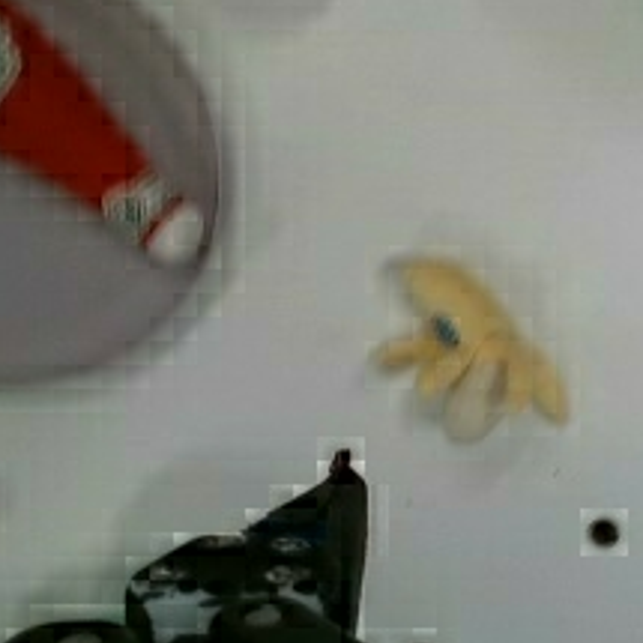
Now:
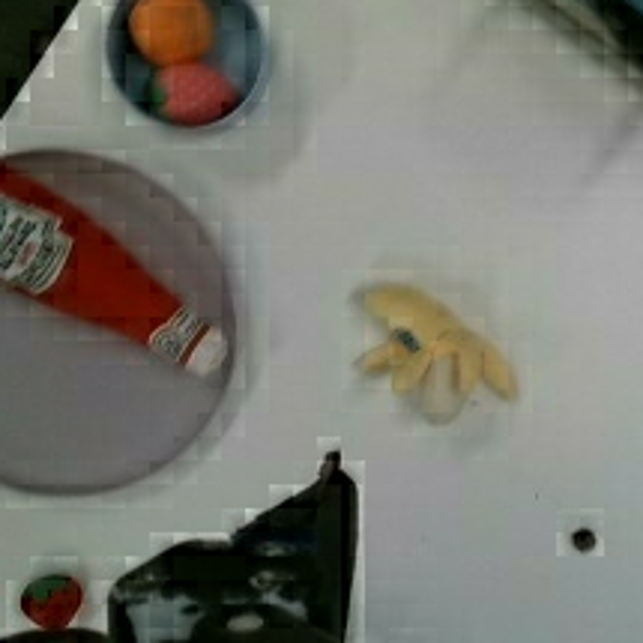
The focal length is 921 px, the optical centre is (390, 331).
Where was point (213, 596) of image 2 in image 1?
on the gripper
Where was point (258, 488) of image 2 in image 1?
hidden
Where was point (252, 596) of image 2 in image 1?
on the gripper
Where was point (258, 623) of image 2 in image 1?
on the gripper
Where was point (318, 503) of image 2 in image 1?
on the gripper
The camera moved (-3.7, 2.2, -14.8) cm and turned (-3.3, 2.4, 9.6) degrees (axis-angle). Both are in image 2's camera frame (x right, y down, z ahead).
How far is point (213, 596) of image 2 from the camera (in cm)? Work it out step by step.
Match in image 1: it moves with the camera, so can't triangulate
Estimated depth ≈ 10.8 cm
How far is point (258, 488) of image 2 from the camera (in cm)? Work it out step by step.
Match in image 1: hidden, so can't triangulate
Estimated depth ≈ 65.3 cm
